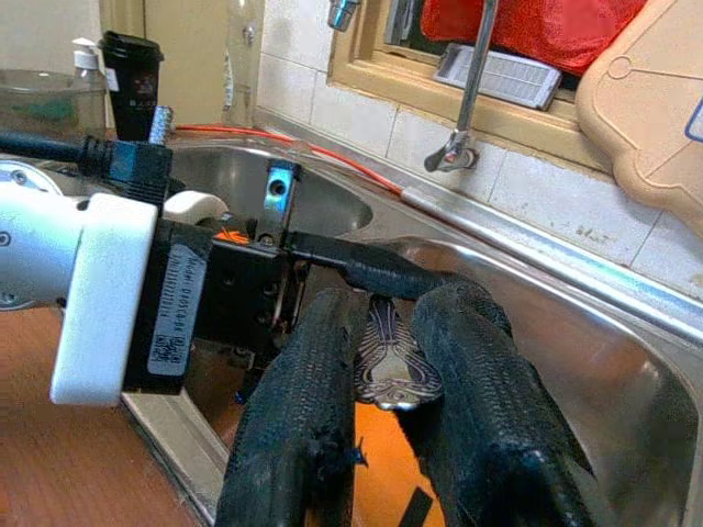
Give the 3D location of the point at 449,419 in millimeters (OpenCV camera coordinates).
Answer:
(16, 25, 70)

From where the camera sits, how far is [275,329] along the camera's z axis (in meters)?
0.153

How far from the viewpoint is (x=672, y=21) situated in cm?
42.7

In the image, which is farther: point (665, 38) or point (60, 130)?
point (60, 130)

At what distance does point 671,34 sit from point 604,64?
0.190 ft

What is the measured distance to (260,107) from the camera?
895 millimetres

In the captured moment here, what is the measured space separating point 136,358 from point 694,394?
43.9 centimetres

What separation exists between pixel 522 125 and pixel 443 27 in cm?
18.6

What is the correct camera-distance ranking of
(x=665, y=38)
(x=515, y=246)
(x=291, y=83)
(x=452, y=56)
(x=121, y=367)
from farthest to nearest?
(x=291, y=83)
(x=452, y=56)
(x=515, y=246)
(x=665, y=38)
(x=121, y=367)

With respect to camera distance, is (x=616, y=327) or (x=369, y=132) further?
(x=369, y=132)

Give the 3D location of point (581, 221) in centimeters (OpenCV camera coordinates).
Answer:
(27.9, -4.6, 52.6)

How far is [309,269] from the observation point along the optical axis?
0.520 feet

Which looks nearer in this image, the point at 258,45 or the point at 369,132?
the point at 369,132

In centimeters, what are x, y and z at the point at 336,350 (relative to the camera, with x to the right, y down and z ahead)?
(-0.2, 1.5, 7.2)

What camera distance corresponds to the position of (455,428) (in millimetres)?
67

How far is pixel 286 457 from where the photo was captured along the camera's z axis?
56 millimetres

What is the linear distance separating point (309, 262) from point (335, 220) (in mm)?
519

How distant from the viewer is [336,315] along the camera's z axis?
0.082 metres

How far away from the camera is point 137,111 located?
657 millimetres

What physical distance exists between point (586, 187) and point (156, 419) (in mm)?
501

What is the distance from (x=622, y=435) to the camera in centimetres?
41.6

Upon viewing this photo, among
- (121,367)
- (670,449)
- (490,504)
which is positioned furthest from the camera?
(670,449)

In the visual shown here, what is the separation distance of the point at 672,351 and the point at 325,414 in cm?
47.0
